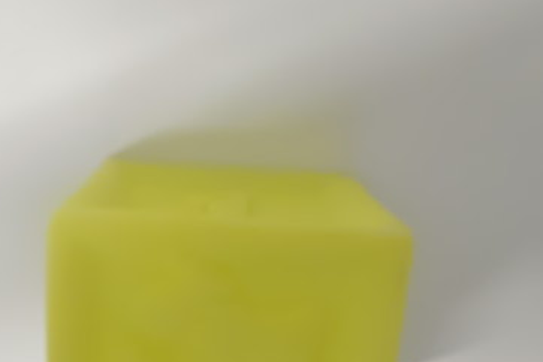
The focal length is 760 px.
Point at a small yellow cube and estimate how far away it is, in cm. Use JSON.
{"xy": [226, 301], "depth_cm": 11.4}
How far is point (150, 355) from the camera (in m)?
0.12
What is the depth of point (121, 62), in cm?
15.7
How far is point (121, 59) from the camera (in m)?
0.16
